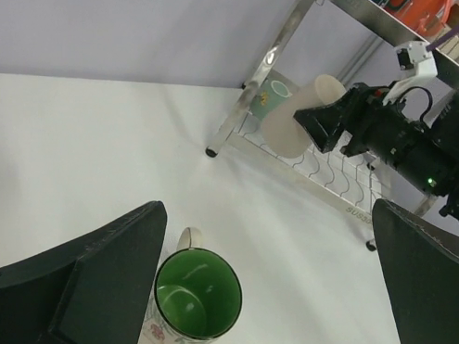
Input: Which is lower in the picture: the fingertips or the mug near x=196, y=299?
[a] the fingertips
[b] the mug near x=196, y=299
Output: b
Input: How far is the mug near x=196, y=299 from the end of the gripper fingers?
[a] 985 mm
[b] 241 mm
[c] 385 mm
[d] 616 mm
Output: c
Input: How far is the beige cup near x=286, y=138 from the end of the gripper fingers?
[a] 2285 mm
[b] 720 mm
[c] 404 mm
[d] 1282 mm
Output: c
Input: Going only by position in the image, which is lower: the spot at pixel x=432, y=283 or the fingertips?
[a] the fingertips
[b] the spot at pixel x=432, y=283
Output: b
